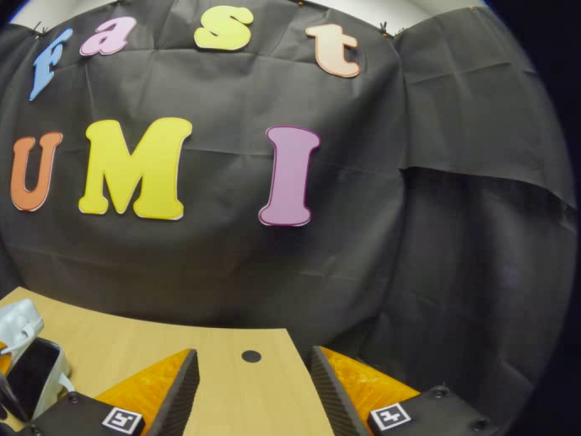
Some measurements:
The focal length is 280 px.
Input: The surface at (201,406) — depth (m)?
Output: 0.426 m
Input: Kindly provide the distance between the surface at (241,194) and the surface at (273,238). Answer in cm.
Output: 16.7 cm
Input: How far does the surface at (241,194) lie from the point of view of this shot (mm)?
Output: 722 mm
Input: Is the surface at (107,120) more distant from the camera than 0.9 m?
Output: no
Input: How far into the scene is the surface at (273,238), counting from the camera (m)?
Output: 0.778 m
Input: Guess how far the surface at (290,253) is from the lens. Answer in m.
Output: 0.808 m
